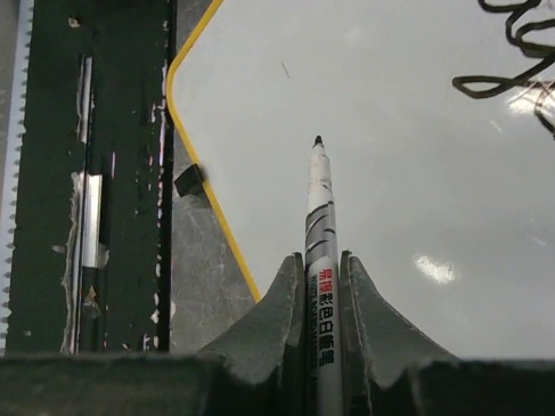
What distance is point (262, 396) from the camera at?
0.04 metres
So how much further back is point (212, 160) than point (500, 133), then?
Options: 0.29 metres | 0.14 metres
0.14 metres
Of point (181, 133) and point (545, 1), which sits deeper in the scene?
Options: point (545, 1) | point (181, 133)
point (181, 133)
What's the straight distance from point (305, 140) over to point (500, 133)?
Options: 0.07 metres | 0.11 metres
0.11 metres
I want to know how far point (305, 140) is from the camera.
Options: 0.27 metres | 0.53 metres | 0.13 metres
0.27 metres
Estimate the real-world distance between point (262, 396) and point (212, 160).
Options: 0.57 metres | 0.08 metres | 0.30 metres | 0.15 metres
0.30 metres
